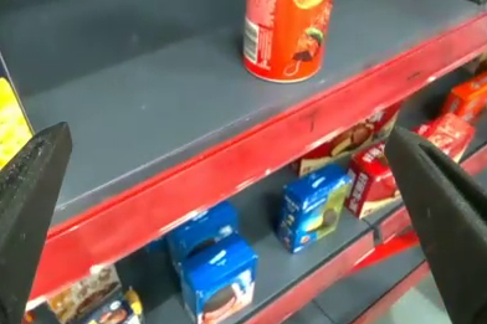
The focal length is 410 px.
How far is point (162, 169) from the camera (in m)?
0.271
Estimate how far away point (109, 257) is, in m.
0.261
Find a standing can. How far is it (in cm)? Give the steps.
Location: (292, 1)
Endpoints: (246, 4), (330, 9)
Size in the image = sqrt((330 - 246)^2 + (9 - 4)^2) = 84 px
Physical size: about 6.2 cm
Depth = focal length * physical size / size in the image = 410 * 6.2 / 84 = 30.3 cm
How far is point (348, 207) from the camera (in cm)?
71.9
